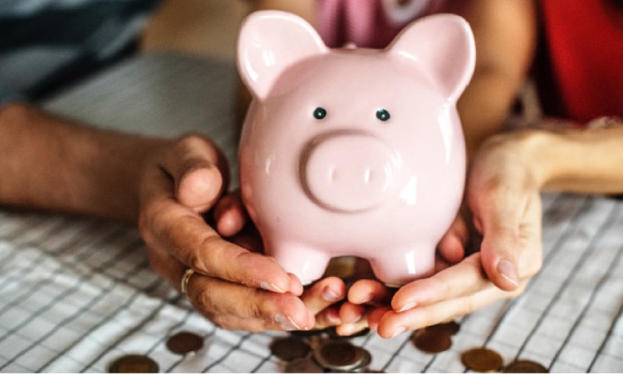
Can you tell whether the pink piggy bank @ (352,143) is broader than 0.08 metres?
yes
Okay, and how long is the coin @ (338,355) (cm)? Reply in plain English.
In the real world, the longest dimension of the coin @ (338,355) is about 2.5 centimetres.
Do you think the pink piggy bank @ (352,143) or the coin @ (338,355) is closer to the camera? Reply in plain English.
In this photo, of the pink piggy bank @ (352,143) and the coin @ (338,355), the one closer to the camera is the pink piggy bank.
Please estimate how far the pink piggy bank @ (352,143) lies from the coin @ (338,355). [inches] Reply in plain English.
Taking depth into account, the pink piggy bank @ (352,143) and the coin @ (338,355) are 5.2 inches apart.
